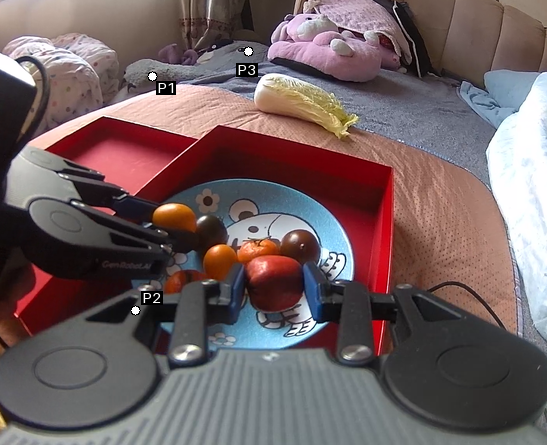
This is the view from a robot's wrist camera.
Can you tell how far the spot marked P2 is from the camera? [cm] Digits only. 7.7
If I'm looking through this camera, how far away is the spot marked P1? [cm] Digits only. 91.6
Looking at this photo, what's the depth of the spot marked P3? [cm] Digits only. 125.9
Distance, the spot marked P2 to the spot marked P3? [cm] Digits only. 147.5
